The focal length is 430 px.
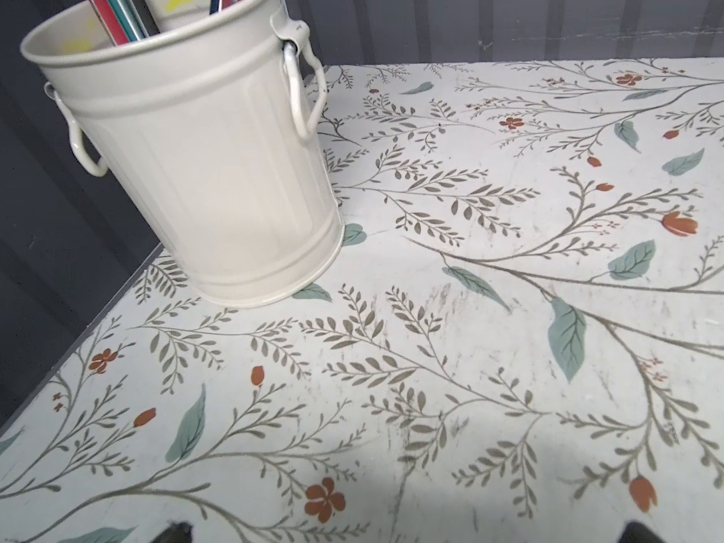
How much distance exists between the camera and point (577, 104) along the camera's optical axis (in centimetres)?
29.0

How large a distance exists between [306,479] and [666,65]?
1.152 ft

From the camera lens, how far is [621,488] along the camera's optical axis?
0.13 metres

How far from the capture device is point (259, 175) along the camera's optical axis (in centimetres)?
18.8

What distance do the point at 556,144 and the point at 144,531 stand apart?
28.0 centimetres

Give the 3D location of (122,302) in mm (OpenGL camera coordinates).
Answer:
(-130, -17, -250)

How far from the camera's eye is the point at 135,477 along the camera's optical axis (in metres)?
0.18

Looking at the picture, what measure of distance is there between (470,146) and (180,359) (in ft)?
0.68

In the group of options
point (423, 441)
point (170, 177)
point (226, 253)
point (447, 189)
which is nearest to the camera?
point (423, 441)

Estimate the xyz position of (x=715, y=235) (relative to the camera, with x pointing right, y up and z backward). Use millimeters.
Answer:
(168, 16, -190)

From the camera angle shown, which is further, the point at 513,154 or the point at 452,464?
the point at 513,154

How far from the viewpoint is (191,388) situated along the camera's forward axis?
199 mm

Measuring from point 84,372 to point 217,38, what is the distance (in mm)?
161

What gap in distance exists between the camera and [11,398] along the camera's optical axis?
10.46 inches

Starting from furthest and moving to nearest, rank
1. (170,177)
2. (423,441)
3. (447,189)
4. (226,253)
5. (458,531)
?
1. (447,189)
2. (226,253)
3. (170,177)
4. (423,441)
5. (458,531)

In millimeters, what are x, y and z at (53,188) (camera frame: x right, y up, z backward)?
(-182, 45, -280)

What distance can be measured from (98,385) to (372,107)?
0.844 ft

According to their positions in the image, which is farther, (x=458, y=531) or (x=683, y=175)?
(x=683, y=175)

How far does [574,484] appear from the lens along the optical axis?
0.13m

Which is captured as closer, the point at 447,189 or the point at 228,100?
the point at 228,100

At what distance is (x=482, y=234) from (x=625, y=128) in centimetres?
12.6

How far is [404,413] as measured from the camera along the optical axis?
0.17 meters

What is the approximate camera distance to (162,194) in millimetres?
185
